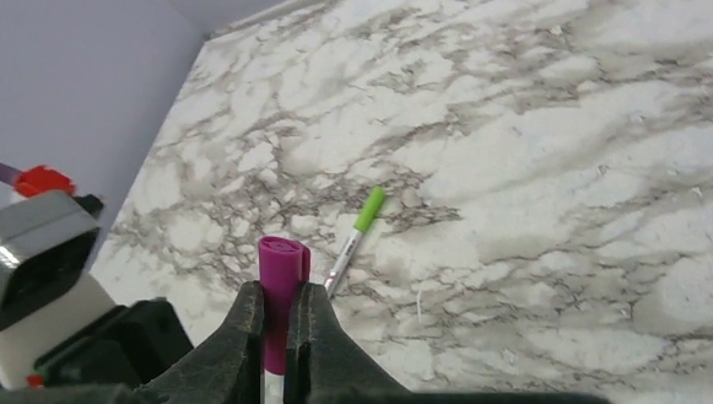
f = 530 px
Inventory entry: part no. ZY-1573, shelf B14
Taking 78 cm as the threshold, is point [449, 330] beyond it from the camera? no
Taking depth into account, what's the distance between the magenta cap at pixel [281, 275] and point [666, 394] in centimetres? Leave out the unit. 25.9
What's the camera depth reading for the magenta cap at pixel [281, 275] in centimetres? Leave out the unit. 13.4
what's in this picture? A dark gripper holds a magenta, rolled-looking object over a white and grey marbled surface where a white pen-like item with a green end is lying.
Estimate depth: the green cap at pixel [372, 206]. In centimetres, please. Leave out the unit. 46.8
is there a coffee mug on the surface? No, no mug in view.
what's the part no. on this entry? ZY-1573
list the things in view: Dark gripper jaws, a magenta object, a white and green pen-like item, a marbled surface, and a blurry grey, black and red device at the left.
